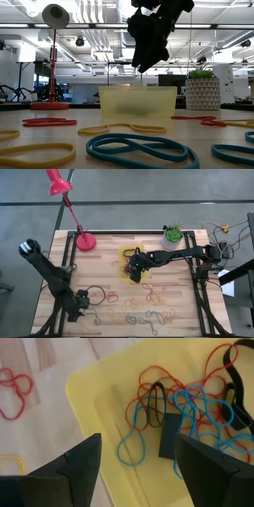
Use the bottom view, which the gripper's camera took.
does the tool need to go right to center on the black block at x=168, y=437 yes
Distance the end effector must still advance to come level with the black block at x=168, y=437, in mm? 81 mm
